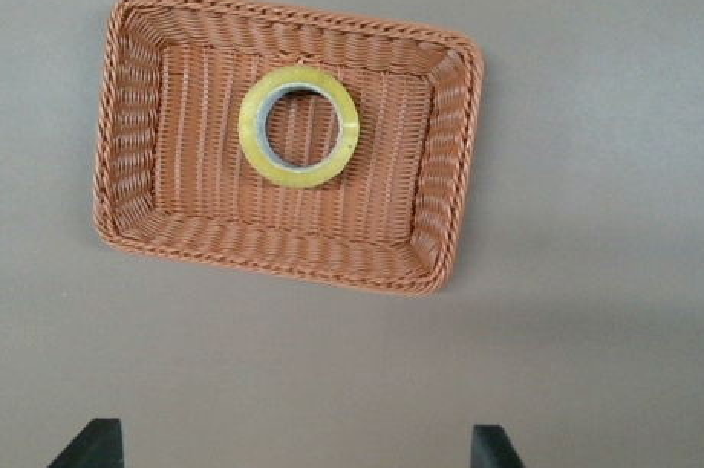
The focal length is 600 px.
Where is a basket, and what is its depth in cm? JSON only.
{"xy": [130, 136], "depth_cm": 57.7}
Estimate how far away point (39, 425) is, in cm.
65.8
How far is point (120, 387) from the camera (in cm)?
64.9
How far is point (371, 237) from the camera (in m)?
0.618
